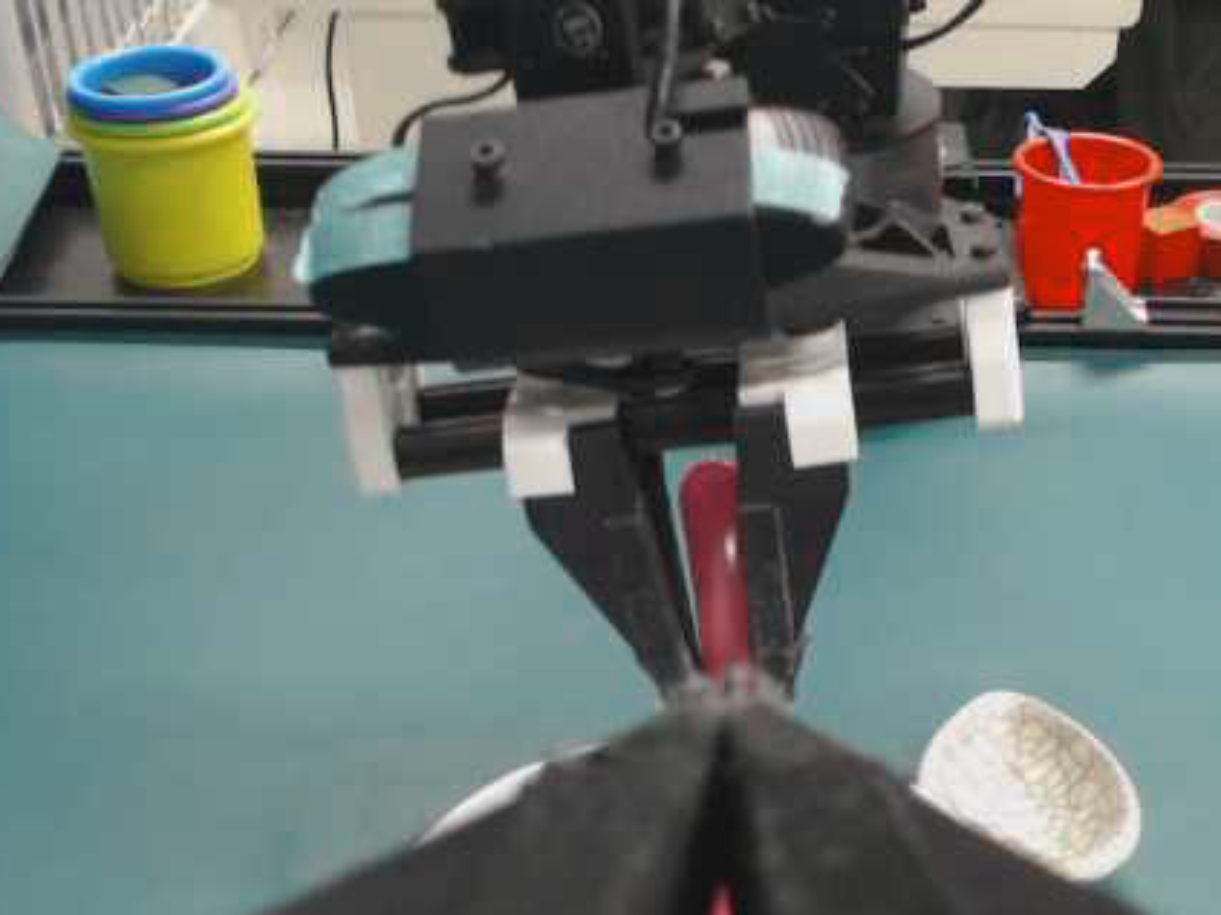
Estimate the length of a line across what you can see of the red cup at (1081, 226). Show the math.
Physical size ≈ 5.6 cm
Opposite edges: (1014, 213), (1141, 238)
Apparent size = sqrt((1141 - 1014)^2 + (238 - 213)^2) = 129 px
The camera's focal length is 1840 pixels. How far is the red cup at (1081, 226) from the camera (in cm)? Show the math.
Distance from the camera = focal length * physical size / apparent size = 1840 * 5.6 / 129 = 79.9 cm
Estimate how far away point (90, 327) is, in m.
0.758
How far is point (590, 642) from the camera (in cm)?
59.6
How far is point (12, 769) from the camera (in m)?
0.544
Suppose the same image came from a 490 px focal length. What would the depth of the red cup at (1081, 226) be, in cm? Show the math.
Distance from the camera = focal length * physical size / apparent size = 490 * 5.6 / 129 = 21.3 cm
